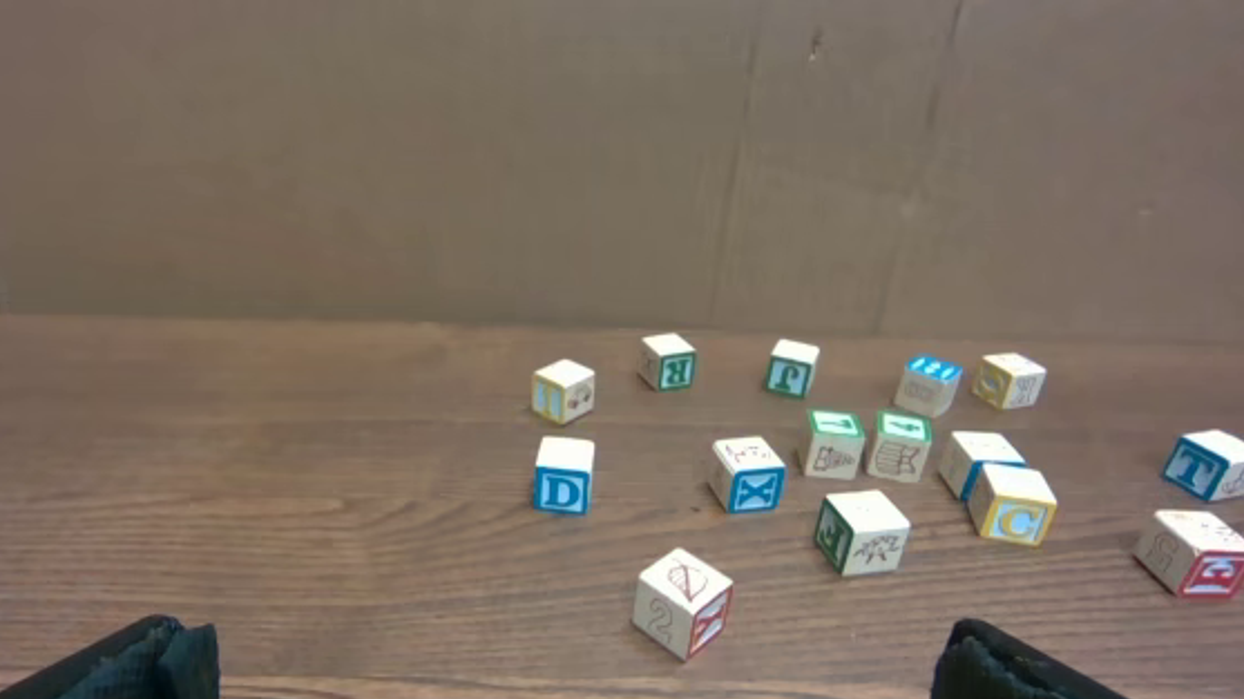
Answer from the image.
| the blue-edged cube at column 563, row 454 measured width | 3 cm |
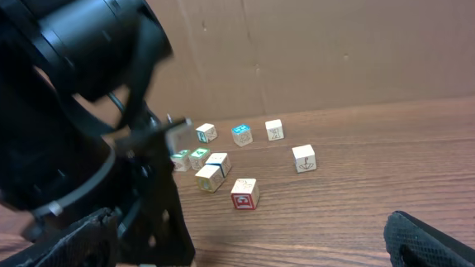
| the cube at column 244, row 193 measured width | 4 cm |
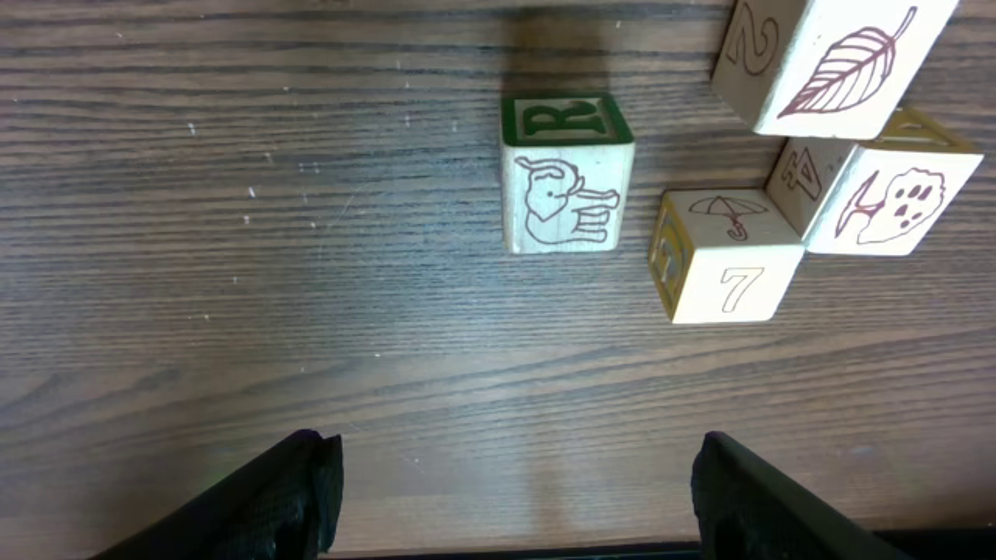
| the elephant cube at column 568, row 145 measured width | 3 cm |
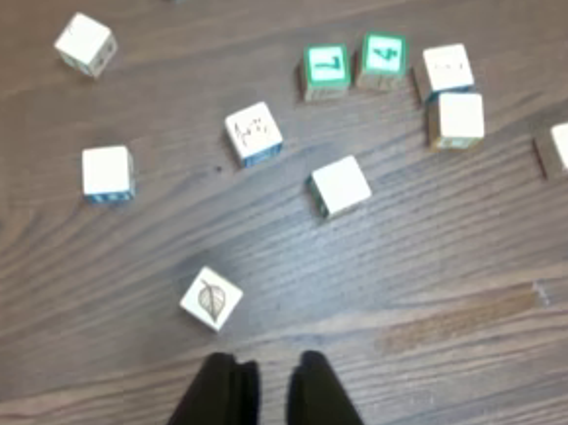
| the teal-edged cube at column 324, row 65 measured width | 3 cm |
